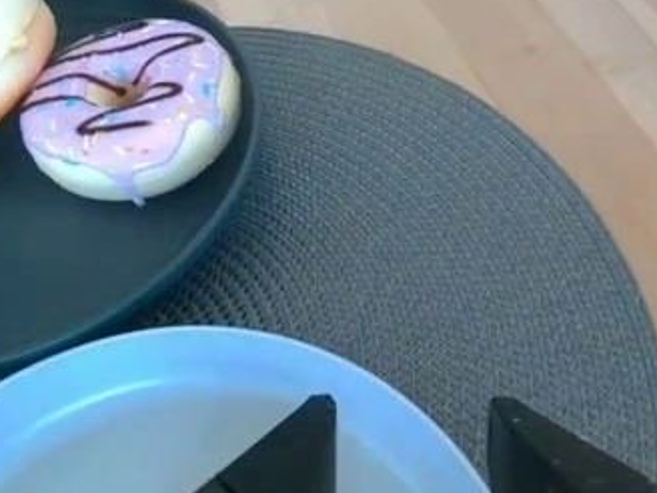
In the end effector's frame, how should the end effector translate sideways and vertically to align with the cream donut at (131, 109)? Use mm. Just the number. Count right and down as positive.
[-91, -48]
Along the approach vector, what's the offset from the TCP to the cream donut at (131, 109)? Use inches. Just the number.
5.9
